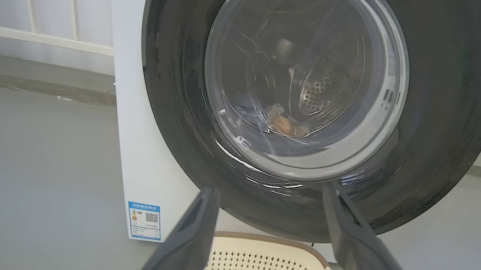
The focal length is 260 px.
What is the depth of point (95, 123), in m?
0.944
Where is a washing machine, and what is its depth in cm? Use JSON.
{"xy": [312, 66], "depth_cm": 44.1}
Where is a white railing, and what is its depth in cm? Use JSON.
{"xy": [77, 45], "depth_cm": 98.8}
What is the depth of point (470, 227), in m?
0.953
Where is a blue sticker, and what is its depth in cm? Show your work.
Position in the image: (145, 213)
Edge pixels: (129, 221), (160, 221)
Span in pixels = 160 - 129 = 31 px
Actual span ≈ 6.5 cm
Distance from the camera = focal length × actual span / span in pixels = 260 × 6.5 / 31 = 54.5 cm
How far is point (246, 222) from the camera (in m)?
0.429
